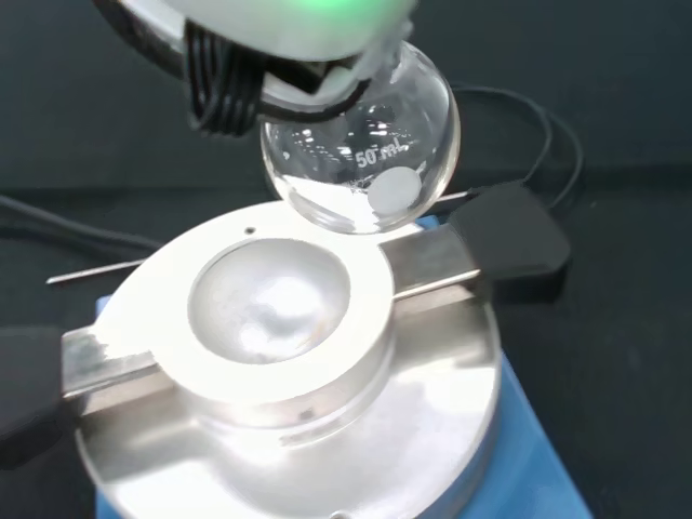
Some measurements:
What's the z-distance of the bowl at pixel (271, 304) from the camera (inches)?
8.3 inches from the camera.
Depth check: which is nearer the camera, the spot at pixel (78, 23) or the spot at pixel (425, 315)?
The spot at pixel (425, 315) is nearer.
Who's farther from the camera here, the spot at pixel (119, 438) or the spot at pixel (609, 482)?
Looks like the spot at pixel (609, 482).
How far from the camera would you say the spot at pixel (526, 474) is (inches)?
Around 8.7 inches.
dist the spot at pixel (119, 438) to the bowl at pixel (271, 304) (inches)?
~2.4 inches
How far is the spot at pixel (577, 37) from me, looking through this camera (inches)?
The camera is 19.4 inches from the spot at pixel (577, 37).
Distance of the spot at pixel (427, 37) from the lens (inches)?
The spot at pixel (427, 37) sits about 19.8 inches away.
